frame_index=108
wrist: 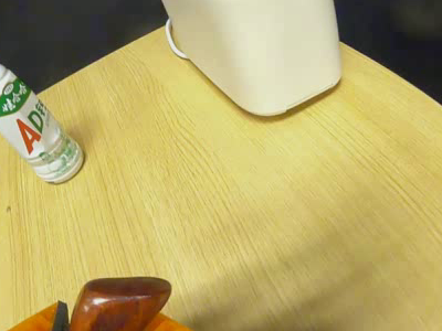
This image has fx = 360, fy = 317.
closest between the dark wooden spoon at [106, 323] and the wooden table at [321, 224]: The dark wooden spoon.
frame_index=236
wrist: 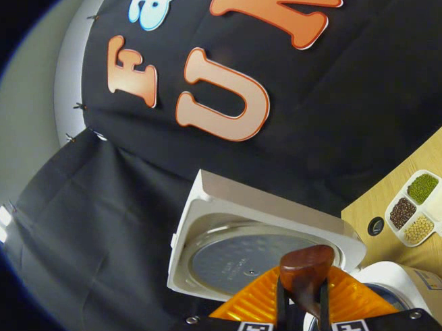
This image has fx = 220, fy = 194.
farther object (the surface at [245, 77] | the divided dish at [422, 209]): The surface at [245, 77].
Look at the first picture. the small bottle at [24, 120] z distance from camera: 30.4cm.
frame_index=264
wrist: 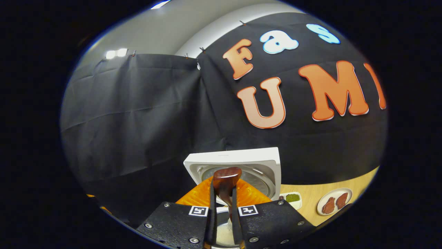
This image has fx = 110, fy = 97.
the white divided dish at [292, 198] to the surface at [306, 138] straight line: 37.6cm.
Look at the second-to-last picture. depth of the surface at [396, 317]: 4.3cm.
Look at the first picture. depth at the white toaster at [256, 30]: 26.7cm.
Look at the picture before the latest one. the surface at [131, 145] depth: 106.3cm.
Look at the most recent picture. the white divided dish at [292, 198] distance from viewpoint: 34.1cm.
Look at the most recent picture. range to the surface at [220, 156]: 23.2cm.
